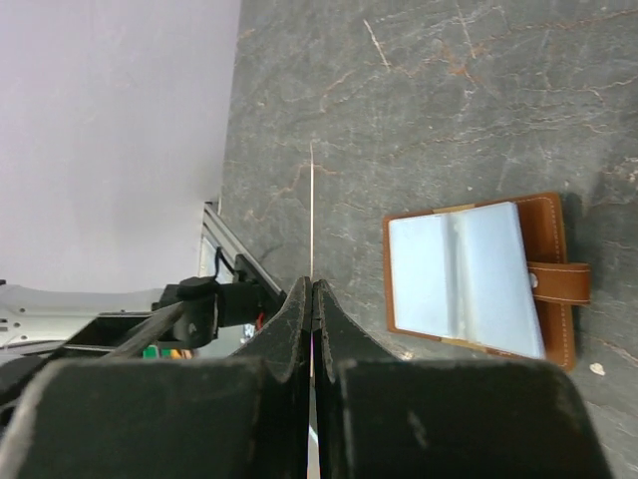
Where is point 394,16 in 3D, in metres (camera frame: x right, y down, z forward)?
(0.067, -0.196, 0.339)

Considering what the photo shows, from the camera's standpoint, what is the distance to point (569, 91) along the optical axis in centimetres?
22.5

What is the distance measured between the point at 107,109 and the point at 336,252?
0.50 metres

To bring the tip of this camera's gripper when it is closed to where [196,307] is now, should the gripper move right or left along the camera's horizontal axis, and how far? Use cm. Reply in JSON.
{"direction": "left", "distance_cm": 15.0}

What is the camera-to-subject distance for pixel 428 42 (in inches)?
12.19

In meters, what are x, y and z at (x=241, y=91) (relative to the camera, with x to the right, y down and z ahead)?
(-0.123, -0.243, 0.632)

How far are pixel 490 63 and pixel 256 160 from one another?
391 millimetres

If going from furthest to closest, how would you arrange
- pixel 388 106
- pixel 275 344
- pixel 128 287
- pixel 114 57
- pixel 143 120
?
pixel 128 287
pixel 143 120
pixel 114 57
pixel 388 106
pixel 275 344

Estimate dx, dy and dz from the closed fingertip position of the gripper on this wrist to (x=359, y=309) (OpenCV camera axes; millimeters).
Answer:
(45, 52, 248)

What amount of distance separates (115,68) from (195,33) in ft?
0.49

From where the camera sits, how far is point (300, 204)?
0.49 metres

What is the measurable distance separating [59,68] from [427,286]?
2.116 feet

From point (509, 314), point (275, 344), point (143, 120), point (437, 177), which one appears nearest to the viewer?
point (275, 344)

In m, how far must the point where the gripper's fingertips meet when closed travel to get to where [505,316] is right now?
0.15

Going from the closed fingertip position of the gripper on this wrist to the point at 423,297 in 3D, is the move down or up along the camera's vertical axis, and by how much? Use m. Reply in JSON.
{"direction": "down", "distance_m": 0.028}

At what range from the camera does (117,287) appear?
78.9 centimetres

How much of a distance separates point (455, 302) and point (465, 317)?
1.3cm

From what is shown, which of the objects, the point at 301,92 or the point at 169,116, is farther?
the point at 169,116

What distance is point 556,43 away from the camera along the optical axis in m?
0.23

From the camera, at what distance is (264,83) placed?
56.0 centimetres

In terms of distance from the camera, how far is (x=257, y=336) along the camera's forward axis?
9.1 cm

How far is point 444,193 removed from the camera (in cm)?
30.3

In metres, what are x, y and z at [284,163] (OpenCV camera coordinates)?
(-0.043, -0.103, 0.520)

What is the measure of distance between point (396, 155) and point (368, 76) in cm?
8.8

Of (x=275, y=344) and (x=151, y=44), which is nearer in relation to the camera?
(x=275, y=344)

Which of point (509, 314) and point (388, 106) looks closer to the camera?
point (509, 314)

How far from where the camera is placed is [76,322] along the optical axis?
1.506 ft
